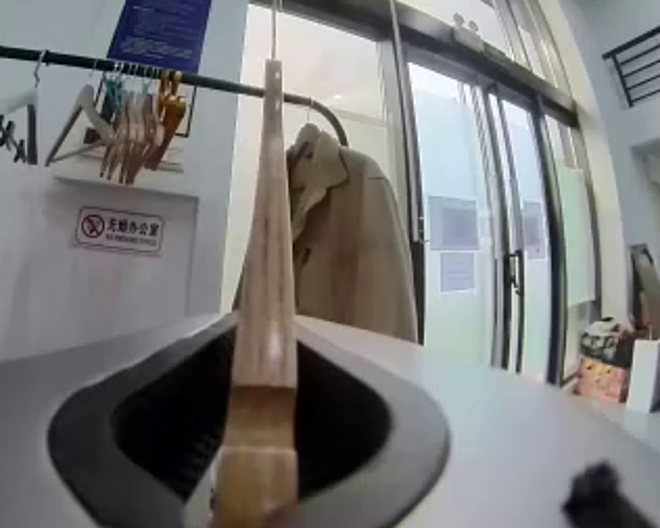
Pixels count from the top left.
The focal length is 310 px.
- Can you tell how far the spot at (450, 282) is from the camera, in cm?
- 182.4cm.
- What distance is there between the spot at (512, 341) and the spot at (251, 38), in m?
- 2.362m.
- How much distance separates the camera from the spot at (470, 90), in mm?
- 2009mm.
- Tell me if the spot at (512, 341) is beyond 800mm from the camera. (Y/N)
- Y.
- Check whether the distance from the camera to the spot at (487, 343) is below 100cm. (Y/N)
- N.
